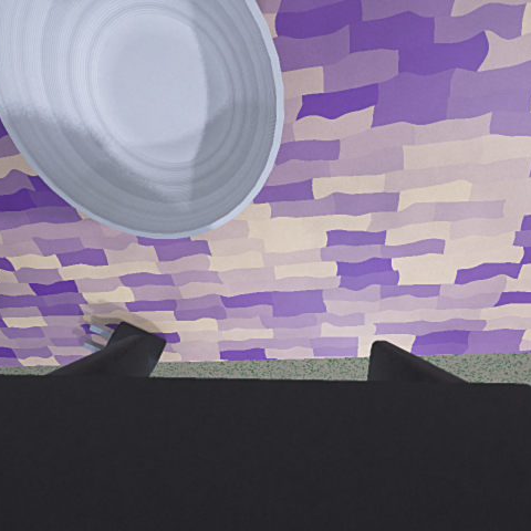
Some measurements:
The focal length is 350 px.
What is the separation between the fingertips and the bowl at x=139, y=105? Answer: 5.6 inches
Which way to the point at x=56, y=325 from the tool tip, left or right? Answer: left
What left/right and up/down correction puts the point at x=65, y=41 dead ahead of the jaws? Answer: 3.4 inches to the left; 4.8 inches up
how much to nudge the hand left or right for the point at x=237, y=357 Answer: 0.8 inches to the left
